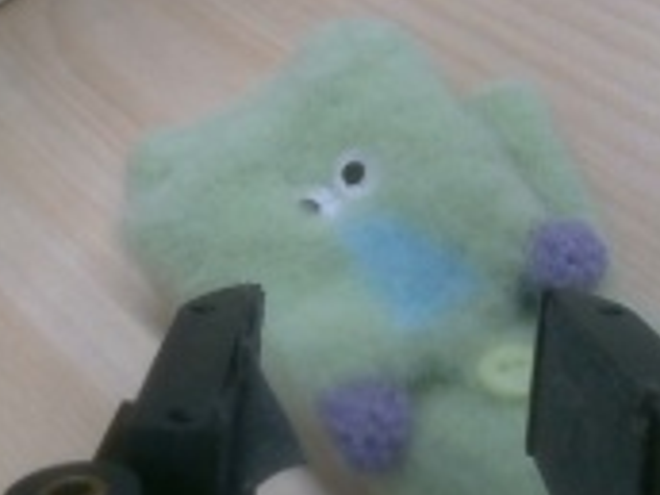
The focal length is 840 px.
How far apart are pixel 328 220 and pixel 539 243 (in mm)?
38

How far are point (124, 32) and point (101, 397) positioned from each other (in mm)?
99

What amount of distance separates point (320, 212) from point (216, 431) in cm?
8.6

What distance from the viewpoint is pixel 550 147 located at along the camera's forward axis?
183 millimetres

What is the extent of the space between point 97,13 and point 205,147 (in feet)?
0.255

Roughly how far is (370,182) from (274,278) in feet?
0.087

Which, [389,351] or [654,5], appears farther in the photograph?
[654,5]

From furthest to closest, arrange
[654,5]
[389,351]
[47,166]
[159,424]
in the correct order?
[654,5]
[47,166]
[389,351]
[159,424]

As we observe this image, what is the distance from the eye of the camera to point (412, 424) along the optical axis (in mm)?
136

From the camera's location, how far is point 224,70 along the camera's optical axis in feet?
0.667

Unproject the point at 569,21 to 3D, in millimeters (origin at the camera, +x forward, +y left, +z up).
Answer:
(208, -59, 55)

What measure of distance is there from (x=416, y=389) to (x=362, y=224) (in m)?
0.032

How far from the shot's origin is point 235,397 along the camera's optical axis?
0.266ft

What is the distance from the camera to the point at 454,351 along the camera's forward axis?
0.459ft

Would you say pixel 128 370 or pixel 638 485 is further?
pixel 128 370

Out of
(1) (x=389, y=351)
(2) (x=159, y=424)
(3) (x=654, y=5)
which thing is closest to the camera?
(2) (x=159, y=424)

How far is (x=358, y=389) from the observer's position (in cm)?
13.5

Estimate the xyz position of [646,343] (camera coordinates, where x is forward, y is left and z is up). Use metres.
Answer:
(0.085, -0.032, -0.010)

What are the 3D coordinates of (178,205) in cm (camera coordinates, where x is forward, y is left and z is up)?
(15.4, 2.8, 0.8)

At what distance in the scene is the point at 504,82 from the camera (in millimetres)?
196

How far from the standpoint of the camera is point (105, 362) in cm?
16.2

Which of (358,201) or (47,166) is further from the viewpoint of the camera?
(47,166)

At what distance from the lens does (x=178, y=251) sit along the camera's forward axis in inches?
5.98
